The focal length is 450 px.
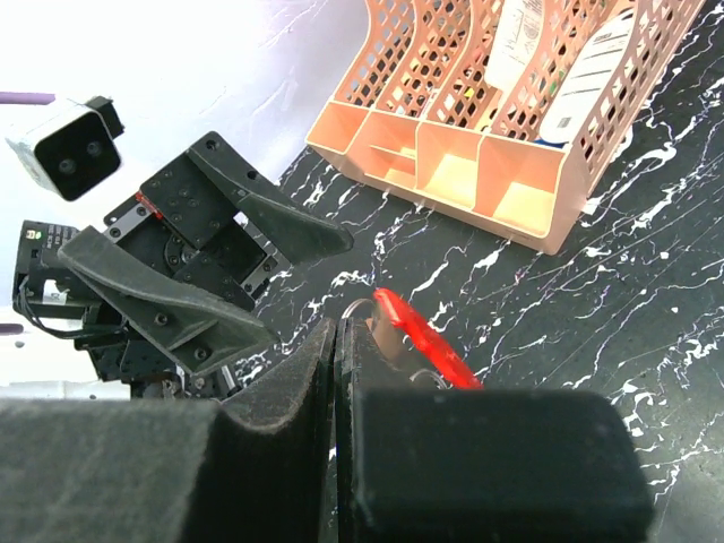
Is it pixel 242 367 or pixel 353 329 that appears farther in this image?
pixel 242 367

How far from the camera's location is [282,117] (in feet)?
2.300

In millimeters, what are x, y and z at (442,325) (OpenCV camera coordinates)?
(85, 52, 471)

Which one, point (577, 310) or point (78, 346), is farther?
point (577, 310)

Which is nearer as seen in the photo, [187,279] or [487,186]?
[187,279]

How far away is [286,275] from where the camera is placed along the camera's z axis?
25.01 inches

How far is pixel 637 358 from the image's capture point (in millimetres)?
362

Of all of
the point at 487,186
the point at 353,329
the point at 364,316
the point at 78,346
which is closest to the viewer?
the point at 353,329

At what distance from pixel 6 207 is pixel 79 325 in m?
0.389

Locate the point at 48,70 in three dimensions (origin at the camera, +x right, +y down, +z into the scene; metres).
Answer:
(-0.373, -0.243, 0.521)

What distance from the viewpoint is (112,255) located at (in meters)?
0.227

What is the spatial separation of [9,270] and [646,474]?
0.789 m

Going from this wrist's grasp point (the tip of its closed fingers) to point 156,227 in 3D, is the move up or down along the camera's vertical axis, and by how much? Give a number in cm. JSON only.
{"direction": "up", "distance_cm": 4.6}

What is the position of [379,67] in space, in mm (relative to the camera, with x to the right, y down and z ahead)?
(23, -290, 618)

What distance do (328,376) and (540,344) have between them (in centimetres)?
36.0

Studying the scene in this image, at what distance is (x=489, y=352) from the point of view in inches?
17.06

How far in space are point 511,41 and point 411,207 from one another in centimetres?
20.9

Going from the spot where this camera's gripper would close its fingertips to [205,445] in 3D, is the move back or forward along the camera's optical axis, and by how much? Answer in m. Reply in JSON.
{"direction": "back", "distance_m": 0.118}

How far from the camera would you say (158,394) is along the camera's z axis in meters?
0.506

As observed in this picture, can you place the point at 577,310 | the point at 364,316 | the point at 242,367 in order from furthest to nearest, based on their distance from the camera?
the point at 242,367 > the point at 364,316 > the point at 577,310

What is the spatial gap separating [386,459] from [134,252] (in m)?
0.266

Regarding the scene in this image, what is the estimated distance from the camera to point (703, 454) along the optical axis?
0.319 meters

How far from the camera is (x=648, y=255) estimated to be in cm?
38.4

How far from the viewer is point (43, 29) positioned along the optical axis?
0.498 m

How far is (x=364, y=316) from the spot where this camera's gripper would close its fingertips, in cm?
38.5

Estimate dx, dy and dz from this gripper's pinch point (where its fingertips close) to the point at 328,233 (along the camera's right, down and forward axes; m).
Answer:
(-0.011, -0.041, 0.103)

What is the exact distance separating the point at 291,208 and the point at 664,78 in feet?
1.342
